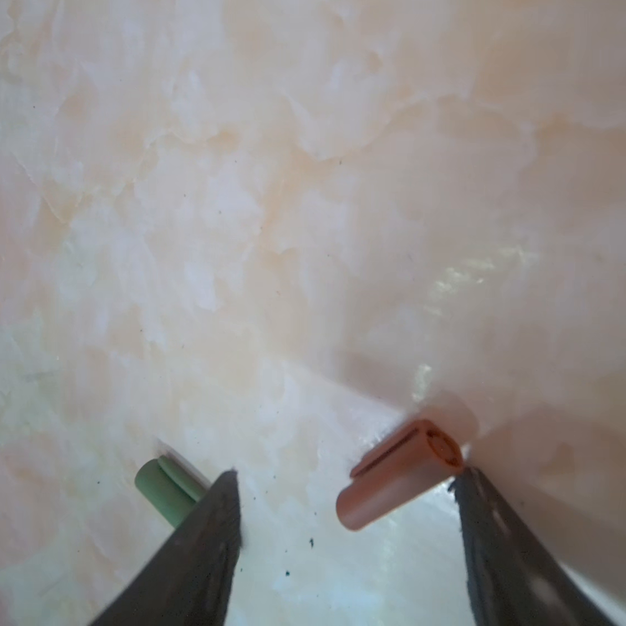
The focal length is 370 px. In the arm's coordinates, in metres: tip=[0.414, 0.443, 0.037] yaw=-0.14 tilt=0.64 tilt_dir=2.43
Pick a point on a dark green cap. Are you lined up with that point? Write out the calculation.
Dark green cap: at (162, 488)
Where the gripper would land if lowered straight down: (374, 455)
Offset right in the picture ≈ -0.099 m
Offset up in the picture ≈ -0.044 m
Picture right, in the arm's axes = (cos(yaw), sin(yaw)) = (cos(-0.14), sin(-0.14)) = (0.990, -0.140)
Picture up, in the arm's axes = (-sin(yaw), cos(yaw)) = (0.140, 0.990)
Move = offset right · picture right + offset up · picture up = -0.099 · (0.990, -0.140) + (-0.044) · (0.140, 0.990) = (-0.104, -0.030) m
New position = tip + move = (0.414, 0.443) + (-0.104, -0.030) = (0.310, 0.413) m
Distance to move = √((-0.104)² + (-0.030)²) = 0.108 m
Lined up (within 0.02 m)? 0.108 ≥ 0.02, so no
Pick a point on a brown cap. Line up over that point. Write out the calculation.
Brown cap: at (399, 477)
Where the gripper would land if lowered straight down: (374, 455)
Offset right in the picture ≈ 0.010 m
Offset up in the picture ≈ -0.001 m
Picture right, in the arm's axes = (cos(yaw), sin(yaw)) = (cos(-0.14), sin(-0.14)) = (0.990, -0.140)
Picture up, in the arm's axes = (-sin(yaw), cos(yaw)) = (0.140, 0.990)
Move = offset right · picture right + offset up · picture up = 0.010 · (0.990, -0.140) + (-0.001) · (0.140, 0.990) = (0.010, -0.002) m
New position = tip + move = (0.414, 0.443) + (0.010, -0.002) = (0.424, 0.441) m
Distance to move = √(0.010² + (-0.002)²) = 0.010 m
Lined up before the move (within 0.02 m)? 0.010 < 0.02, so yes
